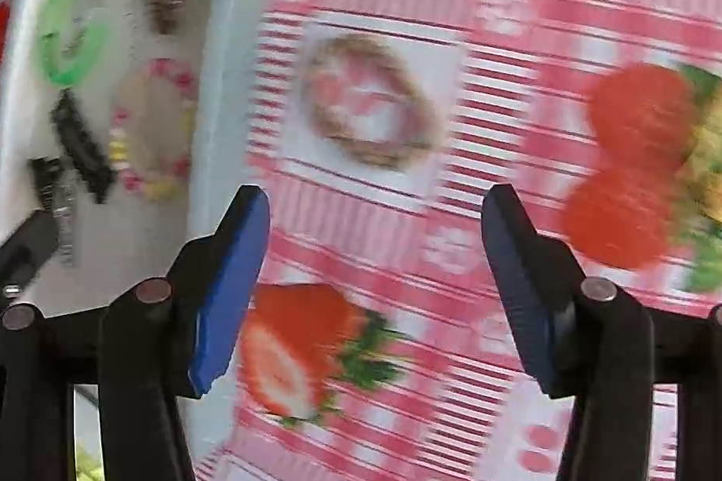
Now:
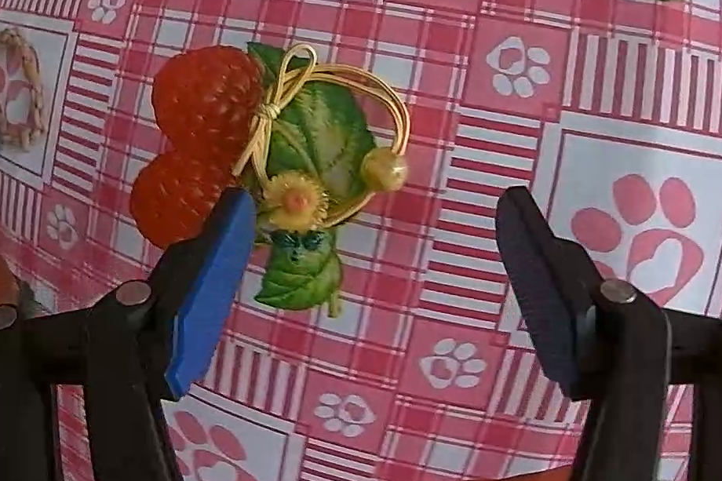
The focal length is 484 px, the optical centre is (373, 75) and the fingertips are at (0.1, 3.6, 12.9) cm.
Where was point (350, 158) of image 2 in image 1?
out of view
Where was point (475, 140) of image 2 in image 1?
out of view
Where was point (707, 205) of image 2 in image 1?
out of view
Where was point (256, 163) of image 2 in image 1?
[694, 171]
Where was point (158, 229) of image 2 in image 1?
[596, 240]
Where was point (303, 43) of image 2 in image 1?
[721, 65]
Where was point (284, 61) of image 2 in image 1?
out of view
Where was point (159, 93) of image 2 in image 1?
[596, 110]
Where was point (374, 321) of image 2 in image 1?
out of view
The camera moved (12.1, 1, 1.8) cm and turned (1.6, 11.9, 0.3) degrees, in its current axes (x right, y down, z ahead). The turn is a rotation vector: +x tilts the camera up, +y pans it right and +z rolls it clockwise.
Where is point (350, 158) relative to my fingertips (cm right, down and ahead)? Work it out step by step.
In image 1: out of view, so can't triangulate
Depth by eye ≈ 14.5 cm
Right of the camera = (x - centre x) · depth / focal length = (350 - 373) · 14.5 / 484 = -0.7 cm
Down from the camera = (y - centre y) · depth / focal length = (158 - 75) · 14.5 / 484 = 2.5 cm
From the fingertips = (right, down, depth) - fingertips = (-0.7, 2.5, 14.5) - (0.1, 3.6, 12.9) = (-0.8, -1.1, 1.6) cm
Would the fingertips close on that exact spot? no
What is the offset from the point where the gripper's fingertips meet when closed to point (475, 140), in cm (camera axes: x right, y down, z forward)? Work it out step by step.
In image 1: out of view, so can't triangulate
Depth by eye ≈ 13.9 cm
Right of the camera = (x - centre x) · depth / focal length = (475 - 373) · 13.9 / 484 = 2.9 cm
Down from the camera = (y - centre y) · depth / focal length = (140 - 75) · 13.9 / 484 = 1.9 cm
From the fingertips = (right, down, depth) - fingertips = (2.9, 1.9, 13.9) - (0.1, 3.6, 12.9) = (2.8, -1.7, 1.0) cm
Would the fingertips close on that exact spot? maybe
